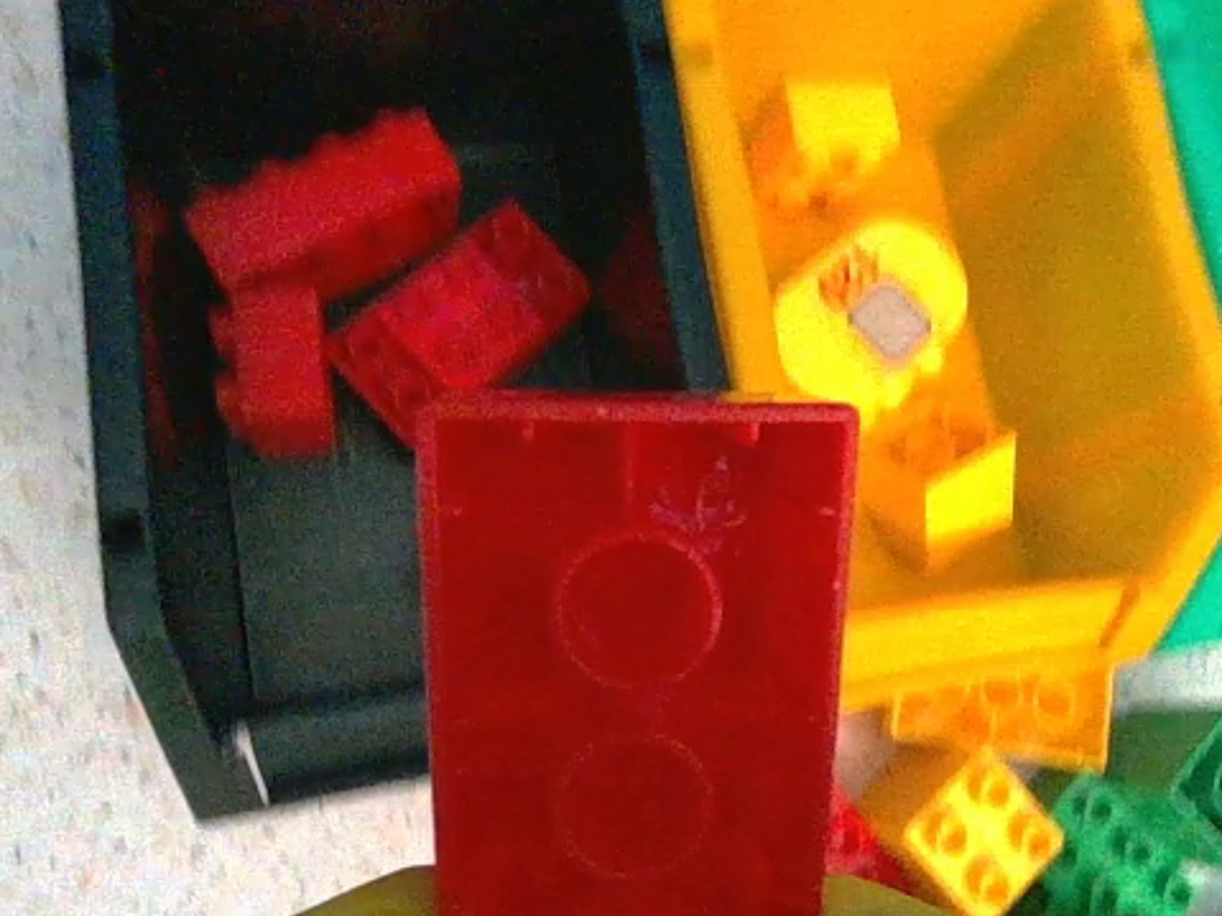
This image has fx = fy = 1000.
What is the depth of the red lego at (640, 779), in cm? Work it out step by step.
Actual size: about 3.0 cm
Opposite edges: (434, 779), (827, 779)
Size in pixels = 827 - 434 = 393 px
Distance from the camera = focal length * actual size / size in pixels = 1000 * 3.0 / 393 = 7.6 cm
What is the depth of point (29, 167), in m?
0.256
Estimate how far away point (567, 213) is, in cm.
27.5
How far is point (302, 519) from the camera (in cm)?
25.3
